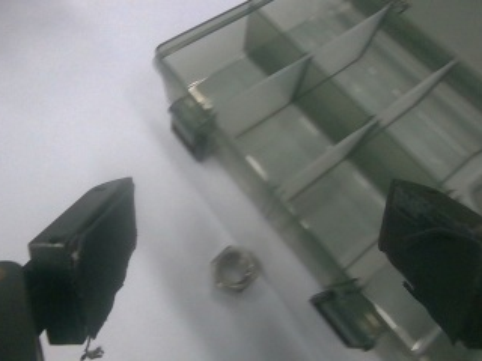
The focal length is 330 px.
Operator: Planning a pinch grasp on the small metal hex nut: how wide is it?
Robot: 1.0 in
